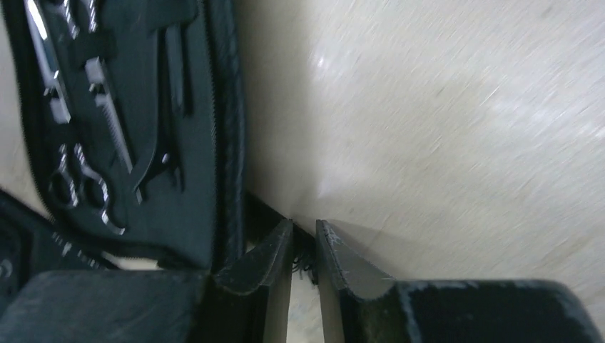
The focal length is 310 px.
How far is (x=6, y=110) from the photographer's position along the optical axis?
9.41 inches

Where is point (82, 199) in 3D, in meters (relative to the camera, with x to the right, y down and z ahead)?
(-0.151, 0.015, 0.204)

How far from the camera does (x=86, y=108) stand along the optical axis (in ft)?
0.63

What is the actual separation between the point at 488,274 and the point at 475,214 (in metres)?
0.03

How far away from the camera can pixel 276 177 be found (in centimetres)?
15.8

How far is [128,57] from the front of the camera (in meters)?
0.17

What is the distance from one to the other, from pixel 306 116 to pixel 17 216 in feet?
0.87

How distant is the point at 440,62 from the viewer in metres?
0.12

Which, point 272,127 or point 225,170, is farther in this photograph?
point 272,127

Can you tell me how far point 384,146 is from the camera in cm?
13.5

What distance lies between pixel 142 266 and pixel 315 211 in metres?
0.14

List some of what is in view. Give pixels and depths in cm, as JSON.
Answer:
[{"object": "comb", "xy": [305, 259], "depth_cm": 15.6}]

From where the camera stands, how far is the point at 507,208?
12.1 centimetres

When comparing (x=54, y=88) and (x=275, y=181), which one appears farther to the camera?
(x=54, y=88)

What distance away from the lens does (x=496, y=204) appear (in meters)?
0.12

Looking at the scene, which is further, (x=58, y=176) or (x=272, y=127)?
(x=58, y=176)

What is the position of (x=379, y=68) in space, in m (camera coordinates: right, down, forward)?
(0.030, -0.045, 0.130)

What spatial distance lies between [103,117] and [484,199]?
0.686 feet
